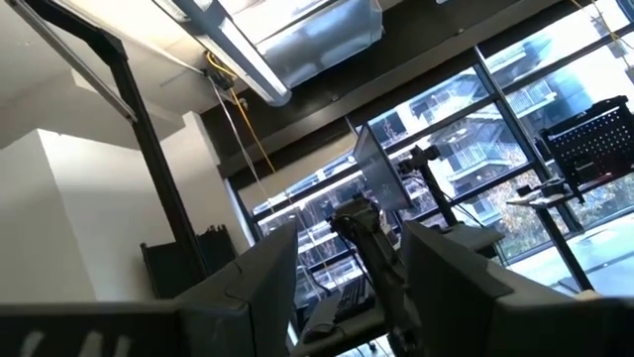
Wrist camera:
Pixel (218,131) — depth? Measure in meters. Reply in plain English. Answer: That's 3.83 m.
What distance separates pixel (519,86) from the camera? Measure in meters. Reply in plain English. Answer: Depth: 3.46 m.
Depth order question: does pixel (106,278) come after pixel (351,102) going away from the camera? Answer yes or no. Answer: No
Report the depth value at pixel (107,131). Measure in meters. Reply in plain English. Answer: It's about 3.18 m away.
Check which of pixel (38,97) and pixel (570,51) is farther from the camera. Reply in plain English. Answer: My answer is pixel (570,51).
Say how far pixel (218,131) is from pixel (519,86). Measure in meters. Reply in plain English. Answer: approx 3.43 m
Taking depth into account, what's the distance between pixel (107,131) and pixel (351,102)? Measure in meters. Reply in plain English. Answer: About 2.53 m.
Tell me how far it is between pixel (570,51) and pixel (106,278). Measure in meters. Reply in plain English. Answer: Looks like 4.97 m.
